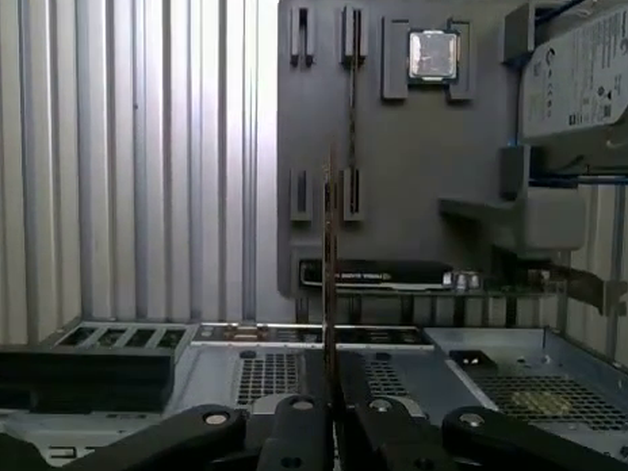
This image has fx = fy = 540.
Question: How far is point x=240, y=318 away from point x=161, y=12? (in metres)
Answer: 0.22 meters

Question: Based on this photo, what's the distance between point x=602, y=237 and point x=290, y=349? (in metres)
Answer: 0.25 meters

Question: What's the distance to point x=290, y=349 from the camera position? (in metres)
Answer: 0.33 meters

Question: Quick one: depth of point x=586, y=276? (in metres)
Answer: 0.30 meters

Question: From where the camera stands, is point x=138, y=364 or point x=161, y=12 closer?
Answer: point x=138, y=364

